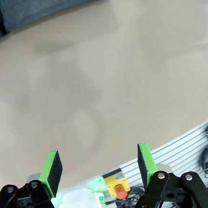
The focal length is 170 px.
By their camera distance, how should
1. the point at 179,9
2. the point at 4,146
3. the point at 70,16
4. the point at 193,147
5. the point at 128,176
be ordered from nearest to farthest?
the point at 70,16 < the point at 4,146 < the point at 179,9 < the point at 128,176 < the point at 193,147

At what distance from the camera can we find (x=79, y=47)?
13.70 inches

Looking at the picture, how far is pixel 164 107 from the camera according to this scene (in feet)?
1.417

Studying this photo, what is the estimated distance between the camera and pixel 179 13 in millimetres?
381

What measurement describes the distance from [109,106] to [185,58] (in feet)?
0.793

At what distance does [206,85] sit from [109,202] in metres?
0.553

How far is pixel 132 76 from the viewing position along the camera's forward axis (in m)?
0.391

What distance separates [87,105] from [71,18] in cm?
19.2

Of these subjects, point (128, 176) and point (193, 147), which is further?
point (193, 147)

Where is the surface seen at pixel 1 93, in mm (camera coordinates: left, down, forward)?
(221, -23, 329)

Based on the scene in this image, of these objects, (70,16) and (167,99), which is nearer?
(70,16)

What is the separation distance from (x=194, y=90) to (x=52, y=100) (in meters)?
0.378

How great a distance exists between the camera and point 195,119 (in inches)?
18.46

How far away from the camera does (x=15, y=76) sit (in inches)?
12.95

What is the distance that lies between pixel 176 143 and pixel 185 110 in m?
0.244

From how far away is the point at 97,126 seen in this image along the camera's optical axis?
40.0 cm

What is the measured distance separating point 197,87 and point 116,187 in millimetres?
421

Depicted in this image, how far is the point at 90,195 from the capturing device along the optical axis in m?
0.562

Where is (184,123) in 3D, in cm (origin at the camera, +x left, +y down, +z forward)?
(-23.3, 5.5, 46.1)

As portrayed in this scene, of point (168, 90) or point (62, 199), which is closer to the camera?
point (168, 90)

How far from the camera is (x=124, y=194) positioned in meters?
0.525

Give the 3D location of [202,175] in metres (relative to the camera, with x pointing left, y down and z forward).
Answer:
(-0.505, 0.359, 0.732)

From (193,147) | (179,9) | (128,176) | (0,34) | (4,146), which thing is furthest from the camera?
(193,147)
